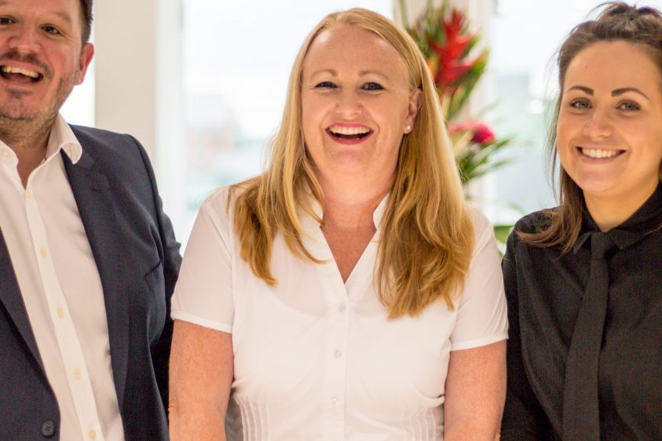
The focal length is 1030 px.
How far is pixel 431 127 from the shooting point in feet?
6.51

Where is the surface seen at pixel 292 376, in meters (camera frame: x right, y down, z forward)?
(-0.07, 0.27, 1.77)

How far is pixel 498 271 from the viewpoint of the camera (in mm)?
1910

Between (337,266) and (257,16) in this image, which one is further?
(257,16)

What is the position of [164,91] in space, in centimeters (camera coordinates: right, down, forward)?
(-101, -78, 618)

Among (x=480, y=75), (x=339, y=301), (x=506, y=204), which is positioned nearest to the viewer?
(x=339, y=301)

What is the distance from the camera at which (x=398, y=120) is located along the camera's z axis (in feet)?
6.27

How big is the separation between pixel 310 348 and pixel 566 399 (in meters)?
0.46

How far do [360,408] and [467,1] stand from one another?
3.78 meters

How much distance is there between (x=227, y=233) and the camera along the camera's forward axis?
1856 millimetres

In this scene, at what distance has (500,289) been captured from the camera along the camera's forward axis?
1.89 metres

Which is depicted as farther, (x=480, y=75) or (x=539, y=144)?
(x=539, y=144)

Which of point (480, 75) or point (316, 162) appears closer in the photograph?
point (316, 162)

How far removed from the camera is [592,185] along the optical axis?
1.91 metres

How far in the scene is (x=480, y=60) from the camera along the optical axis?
4.22m

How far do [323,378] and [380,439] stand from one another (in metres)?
0.15

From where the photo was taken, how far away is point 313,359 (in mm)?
1772

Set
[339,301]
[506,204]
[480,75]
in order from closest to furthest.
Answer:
[339,301]
[480,75]
[506,204]

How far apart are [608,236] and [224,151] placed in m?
4.92

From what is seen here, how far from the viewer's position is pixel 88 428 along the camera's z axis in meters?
1.84

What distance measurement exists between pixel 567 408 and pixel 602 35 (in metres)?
0.71

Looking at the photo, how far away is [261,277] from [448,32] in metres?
2.72

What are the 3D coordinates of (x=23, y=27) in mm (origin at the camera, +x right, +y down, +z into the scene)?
(-588, -371, 1945)
